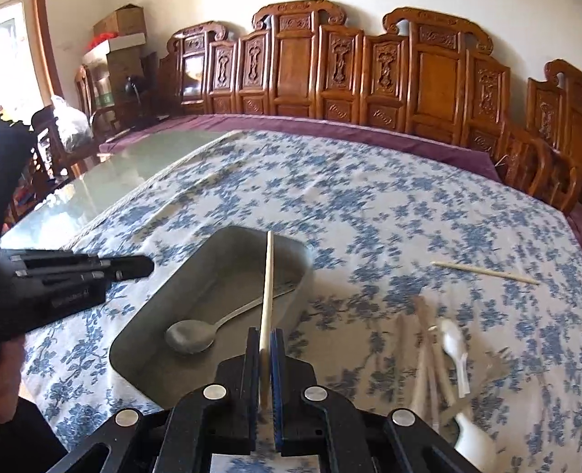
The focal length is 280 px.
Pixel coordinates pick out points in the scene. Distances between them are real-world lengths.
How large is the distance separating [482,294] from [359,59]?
1239mm

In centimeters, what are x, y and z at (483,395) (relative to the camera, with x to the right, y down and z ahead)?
(19.7, 14.7, 19.7)

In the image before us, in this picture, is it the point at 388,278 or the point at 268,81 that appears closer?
the point at 388,278

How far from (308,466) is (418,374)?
130 mm

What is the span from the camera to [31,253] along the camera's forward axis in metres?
0.136

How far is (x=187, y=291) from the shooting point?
0.286 m

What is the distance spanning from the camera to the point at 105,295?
136 mm

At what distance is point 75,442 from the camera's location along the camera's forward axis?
0.153 metres

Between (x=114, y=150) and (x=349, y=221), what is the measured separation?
1482 millimetres

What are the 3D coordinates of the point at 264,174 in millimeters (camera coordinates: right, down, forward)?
(-51, -124, 554)

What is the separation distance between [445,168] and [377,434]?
0.675 m

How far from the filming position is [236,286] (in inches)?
12.55

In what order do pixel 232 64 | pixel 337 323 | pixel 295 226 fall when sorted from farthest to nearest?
pixel 232 64 > pixel 295 226 > pixel 337 323

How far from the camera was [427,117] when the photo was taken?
3.590 ft

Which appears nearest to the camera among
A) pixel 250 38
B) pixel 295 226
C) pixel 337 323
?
pixel 337 323

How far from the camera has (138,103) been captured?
4.968 ft

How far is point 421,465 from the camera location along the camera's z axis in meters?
0.044

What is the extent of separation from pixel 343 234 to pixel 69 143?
6.231 ft

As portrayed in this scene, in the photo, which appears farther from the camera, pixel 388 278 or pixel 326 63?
pixel 326 63

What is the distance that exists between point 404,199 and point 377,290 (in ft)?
0.764

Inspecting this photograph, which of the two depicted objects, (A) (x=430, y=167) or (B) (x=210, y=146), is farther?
(B) (x=210, y=146)

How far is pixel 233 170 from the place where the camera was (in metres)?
0.582

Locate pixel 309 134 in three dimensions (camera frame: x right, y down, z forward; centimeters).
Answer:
(8.2, -41.9, 109.8)
